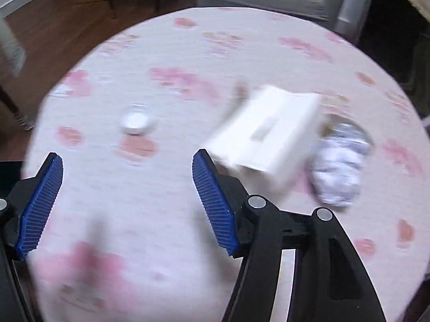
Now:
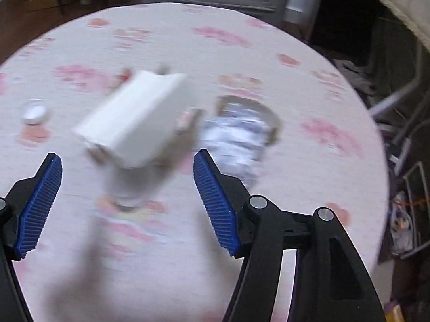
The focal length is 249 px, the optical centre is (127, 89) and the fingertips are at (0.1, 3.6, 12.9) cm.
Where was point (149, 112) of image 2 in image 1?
[298, 134]
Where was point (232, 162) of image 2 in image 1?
[346, 182]
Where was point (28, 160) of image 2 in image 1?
[134, 177]
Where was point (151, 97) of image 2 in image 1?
[293, 117]
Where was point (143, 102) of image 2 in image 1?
[285, 122]
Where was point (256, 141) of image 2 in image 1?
[362, 162]
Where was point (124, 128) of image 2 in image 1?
[279, 150]
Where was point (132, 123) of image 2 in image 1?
[285, 146]
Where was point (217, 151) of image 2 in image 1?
[337, 171]
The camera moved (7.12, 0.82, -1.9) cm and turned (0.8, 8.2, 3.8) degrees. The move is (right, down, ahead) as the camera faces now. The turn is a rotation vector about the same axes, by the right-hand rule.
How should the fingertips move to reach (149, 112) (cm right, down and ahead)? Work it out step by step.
Same point in image 1: (298, 134)
Lens distortion: too large to triangulate
Depth ≈ 14.9 cm
Right of the camera = (x - centre x) × depth / focal length = (149 - 127) × 14.9 / 249 = 1.3 cm
Down from the camera = (y - centre y) × depth / focal length = (112 - 89) × 14.9 / 249 = 1.4 cm
From the fingertips = (right, down, depth) - fingertips = (1.3, 1.4, 14.9) - (0.1, 3.6, 12.9) = (1.2, -2.2, 2.0) cm
Would the fingertips close on that exact spot? no
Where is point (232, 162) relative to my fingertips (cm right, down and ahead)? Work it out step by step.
Same point in image 1: (346, 182)
Lens distortion: too large to triangulate
Depth ≈ 15.3 cm
Right of the camera ≈ 7.2 cm
Down from the camera ≈ 5.0 cm
From the fingertips = (right, down, depth) - fingertips = (7.2, 5.0, 15.3) - (0.1, 3.6, 12.9) = (7.1, 1.4, 2.4) cm
Would the fingertips close on that exact spot? no
